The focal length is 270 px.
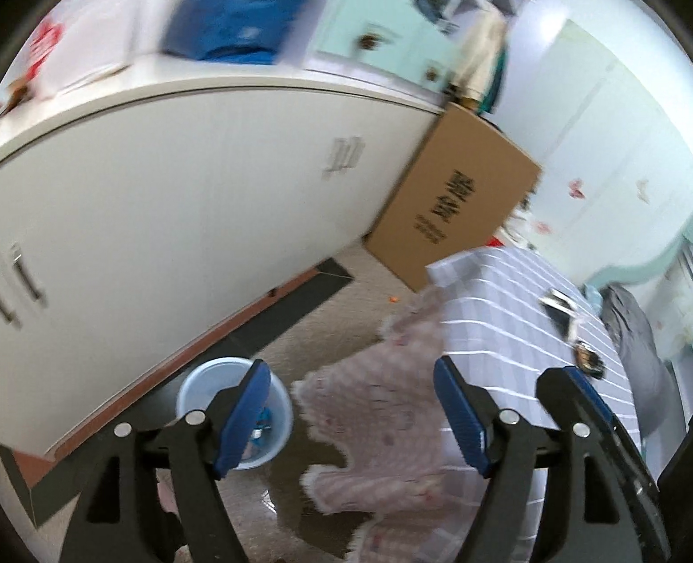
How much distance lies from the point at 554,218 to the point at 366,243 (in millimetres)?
1204

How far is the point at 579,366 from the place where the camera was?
259 millimetres

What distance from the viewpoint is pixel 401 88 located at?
2.487ft

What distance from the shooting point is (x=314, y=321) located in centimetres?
101.3

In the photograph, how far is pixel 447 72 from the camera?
0.81m

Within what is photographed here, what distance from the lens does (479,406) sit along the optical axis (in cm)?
7.5

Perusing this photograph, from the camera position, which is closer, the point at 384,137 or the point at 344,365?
the point at 344,365

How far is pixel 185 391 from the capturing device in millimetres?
467

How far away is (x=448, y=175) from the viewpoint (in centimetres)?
97.5

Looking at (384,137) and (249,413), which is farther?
(384,137)

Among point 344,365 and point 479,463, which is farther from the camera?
point 344,365

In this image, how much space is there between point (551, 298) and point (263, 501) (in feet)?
2.73

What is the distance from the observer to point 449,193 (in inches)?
39.68

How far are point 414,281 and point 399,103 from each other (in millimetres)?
838

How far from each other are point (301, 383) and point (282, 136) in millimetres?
483

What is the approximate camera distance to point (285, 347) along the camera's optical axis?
2.957 feet

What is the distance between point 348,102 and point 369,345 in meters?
0.83

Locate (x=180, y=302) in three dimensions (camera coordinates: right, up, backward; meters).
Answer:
(-0.393, -0.046, -0.560)

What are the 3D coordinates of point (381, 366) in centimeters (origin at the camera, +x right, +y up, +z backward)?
(4.2, -10.2, -31.9)

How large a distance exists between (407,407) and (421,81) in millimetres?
1031

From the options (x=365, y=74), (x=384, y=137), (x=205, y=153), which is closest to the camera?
(x=205, y=153)

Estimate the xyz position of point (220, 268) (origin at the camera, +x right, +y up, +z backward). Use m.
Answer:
(-0.306, 0.033, -0.614)

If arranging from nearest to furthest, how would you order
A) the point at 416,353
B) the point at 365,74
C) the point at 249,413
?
the point at 249,413 → the point at 416,353 → the point at 365,74
